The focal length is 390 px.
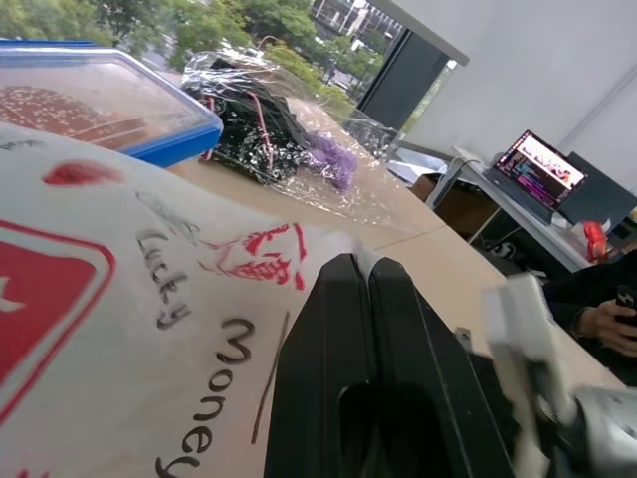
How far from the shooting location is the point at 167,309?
110 millimetres

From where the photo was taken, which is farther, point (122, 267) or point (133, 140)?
point (133, 140)

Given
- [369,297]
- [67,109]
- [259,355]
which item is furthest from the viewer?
[67,109]

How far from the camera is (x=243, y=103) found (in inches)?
17.49

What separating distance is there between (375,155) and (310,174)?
0.640 ft

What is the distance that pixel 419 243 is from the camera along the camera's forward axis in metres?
0.565

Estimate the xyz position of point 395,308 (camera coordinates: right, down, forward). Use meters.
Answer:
(0.014, 0.013, 0.073)

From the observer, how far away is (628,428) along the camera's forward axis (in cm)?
18.0

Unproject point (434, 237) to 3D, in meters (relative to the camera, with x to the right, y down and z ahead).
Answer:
(0.181, -0.003, 0.611)

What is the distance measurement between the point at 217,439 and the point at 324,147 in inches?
19.42

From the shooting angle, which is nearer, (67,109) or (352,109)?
(67,109)

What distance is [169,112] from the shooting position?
343 millimetres

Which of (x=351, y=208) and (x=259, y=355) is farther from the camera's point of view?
(x=351, y=208)

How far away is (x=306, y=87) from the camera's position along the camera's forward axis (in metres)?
0.583

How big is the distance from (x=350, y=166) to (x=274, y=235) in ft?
1.493

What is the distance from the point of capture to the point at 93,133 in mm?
266

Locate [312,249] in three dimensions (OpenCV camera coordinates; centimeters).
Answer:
(-0.2, 0.3, 13.1)

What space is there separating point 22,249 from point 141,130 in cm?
21.7

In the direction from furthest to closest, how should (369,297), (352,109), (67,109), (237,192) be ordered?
1. (352,109)
2. (237,192)
3. (67,109)
4. (369,297)

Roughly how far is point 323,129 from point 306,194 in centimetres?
13.4

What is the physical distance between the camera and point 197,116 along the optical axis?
0.361 meters

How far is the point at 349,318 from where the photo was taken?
0.070 metres
